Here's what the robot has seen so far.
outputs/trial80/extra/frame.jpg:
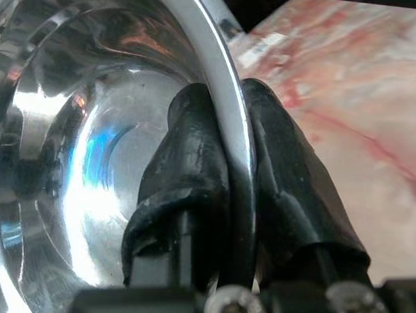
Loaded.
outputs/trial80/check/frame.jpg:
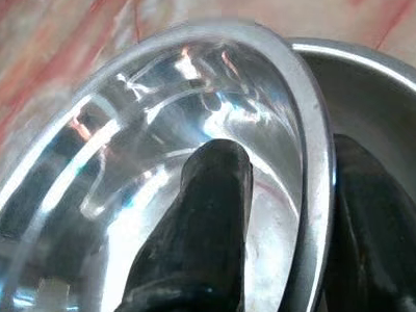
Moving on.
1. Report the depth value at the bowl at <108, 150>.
Around 6.8 in.
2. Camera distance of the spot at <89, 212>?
Around 6.8 in.
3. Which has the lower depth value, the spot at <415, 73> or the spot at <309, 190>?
The spot at <309, 190>.
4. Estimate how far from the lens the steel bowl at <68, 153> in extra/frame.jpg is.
Around 5.8 in.
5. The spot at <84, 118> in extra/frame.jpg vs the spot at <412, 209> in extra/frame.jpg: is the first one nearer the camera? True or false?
True.
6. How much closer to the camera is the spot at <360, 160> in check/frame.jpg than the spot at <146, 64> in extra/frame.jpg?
1.9 in.
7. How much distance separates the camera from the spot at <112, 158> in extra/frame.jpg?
Around 5.4 in.
